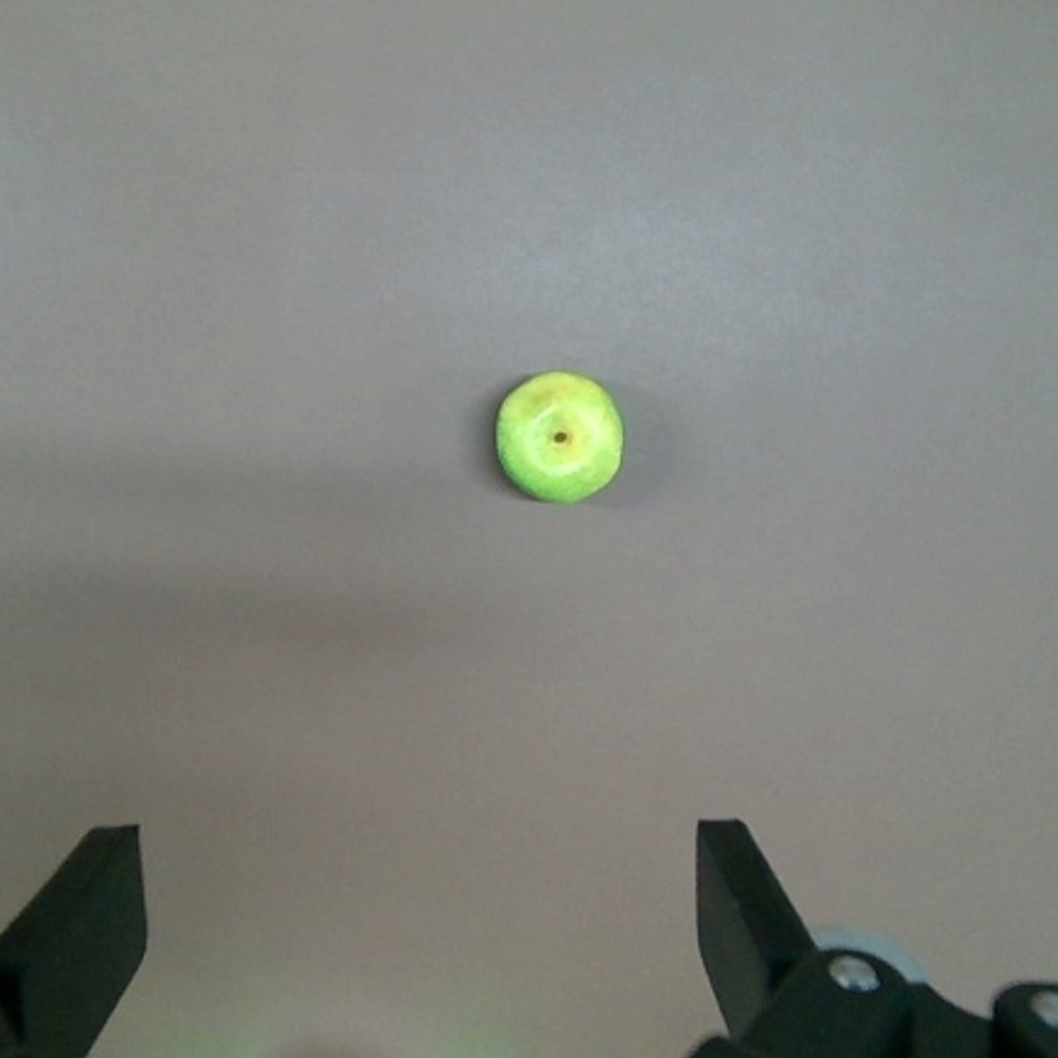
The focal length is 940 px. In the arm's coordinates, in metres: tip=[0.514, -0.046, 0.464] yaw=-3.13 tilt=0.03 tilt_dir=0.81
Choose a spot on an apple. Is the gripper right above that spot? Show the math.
Apple: pixel (560, 426)
Spot straight below the gripper: (474, 490)
Gap right in the picture ≈ 0.052 m
Gap up in the picture ≈ 0.045 m
Picture right, in the arm's axes = (cos(yaw), sin(yaw)) = (cos(-3.13), sin(-3.13)) = (-1.000, -0.012)
Picture up, in the arm's axes = (-sin(yaw), cos(yaw)) = (0.012, -1.000)
Move = gap right × picture right + gap up × picture up = 0.052 × (-1.000, -0.012) + 0.045 × (0.012, -1.000) = (-0.051, -0.046) m
New position = tip + move = (0.514, -0.046) + (-0.051, -0.046) = (0.463, -0.092) m
Distance to move = √((-0.051)² + (-0.046)²) = 0.069 m
Lined up (within 0.02 m)? 0.069 ≥ 0.02, so no
